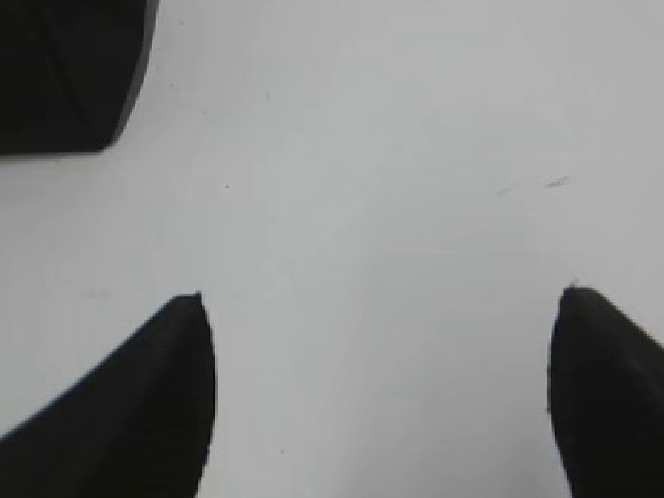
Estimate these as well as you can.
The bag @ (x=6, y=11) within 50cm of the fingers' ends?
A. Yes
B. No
A
